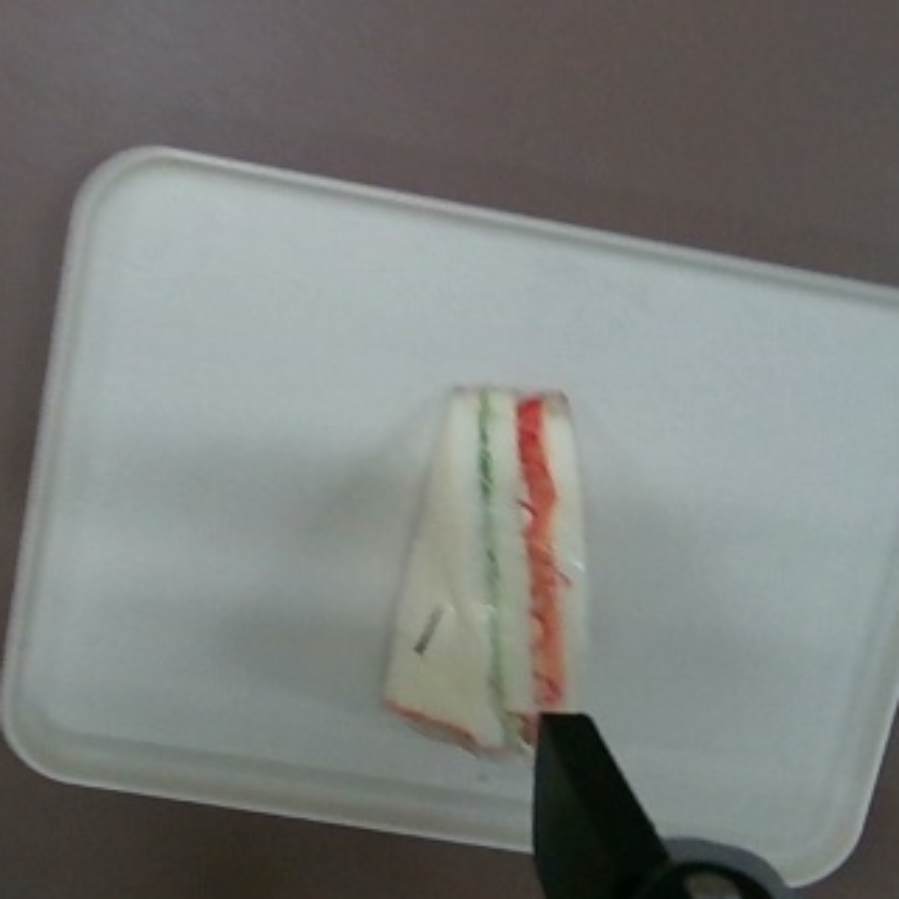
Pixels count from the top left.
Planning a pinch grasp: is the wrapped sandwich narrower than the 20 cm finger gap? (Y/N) Y
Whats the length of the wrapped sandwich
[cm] The length of the wrapped sandwich is about 14.9 cm.
